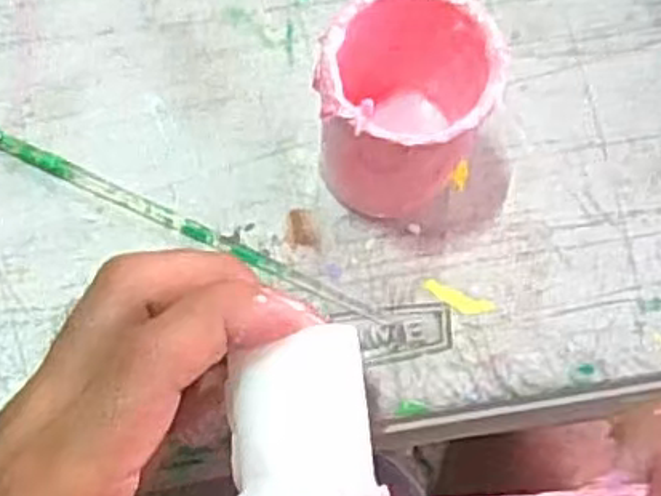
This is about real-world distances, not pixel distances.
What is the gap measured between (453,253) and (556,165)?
4.9 centimetres

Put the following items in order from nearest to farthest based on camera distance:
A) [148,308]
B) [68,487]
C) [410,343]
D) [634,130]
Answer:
[68,487] < [148,308] < [410,343] < [634,130]

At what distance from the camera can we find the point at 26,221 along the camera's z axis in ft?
0.998

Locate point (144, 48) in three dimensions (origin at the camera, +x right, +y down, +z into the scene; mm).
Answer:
(-68, -73, 331)

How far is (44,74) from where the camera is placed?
32.4 centimetres

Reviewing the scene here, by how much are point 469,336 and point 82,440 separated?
5.56 inches

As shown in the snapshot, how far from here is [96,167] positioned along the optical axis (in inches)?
12.19

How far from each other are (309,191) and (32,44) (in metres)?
0.117

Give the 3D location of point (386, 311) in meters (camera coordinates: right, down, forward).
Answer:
(0.018, 0.021, 0.302)

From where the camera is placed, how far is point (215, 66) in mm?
330

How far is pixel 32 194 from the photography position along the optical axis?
30.8 cm

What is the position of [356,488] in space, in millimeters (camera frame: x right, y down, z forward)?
(6, 61, 227)

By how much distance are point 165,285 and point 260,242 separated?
7.9cm

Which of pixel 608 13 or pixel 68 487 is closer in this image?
pixel 68 487

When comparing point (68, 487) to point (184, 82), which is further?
point (184, 82)

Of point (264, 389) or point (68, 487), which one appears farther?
point (264, 389)

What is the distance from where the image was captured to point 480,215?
1.033 ft

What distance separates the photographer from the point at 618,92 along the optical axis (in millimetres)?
335

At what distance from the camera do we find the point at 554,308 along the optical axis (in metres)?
0.306

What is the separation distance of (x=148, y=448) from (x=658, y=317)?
0.586 ft

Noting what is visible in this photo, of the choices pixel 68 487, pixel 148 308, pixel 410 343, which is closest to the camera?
pixel 68 487

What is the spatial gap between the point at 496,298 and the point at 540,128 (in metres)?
0.065

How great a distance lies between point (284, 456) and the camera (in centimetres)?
22.8
